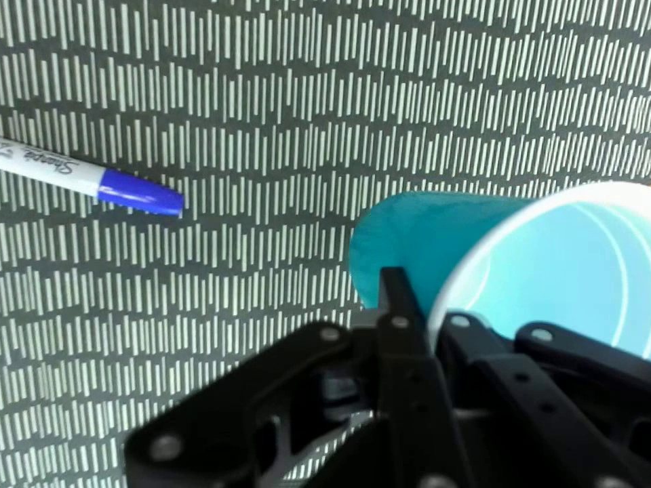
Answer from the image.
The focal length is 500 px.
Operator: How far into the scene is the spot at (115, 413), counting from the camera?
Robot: Approximately 370 mm
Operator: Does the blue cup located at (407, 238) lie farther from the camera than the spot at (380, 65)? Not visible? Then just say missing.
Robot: No
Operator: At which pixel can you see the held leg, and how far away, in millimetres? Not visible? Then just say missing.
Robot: missing
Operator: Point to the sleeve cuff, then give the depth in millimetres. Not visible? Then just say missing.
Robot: missing
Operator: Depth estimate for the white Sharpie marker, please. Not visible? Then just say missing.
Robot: Approximately 297 mm
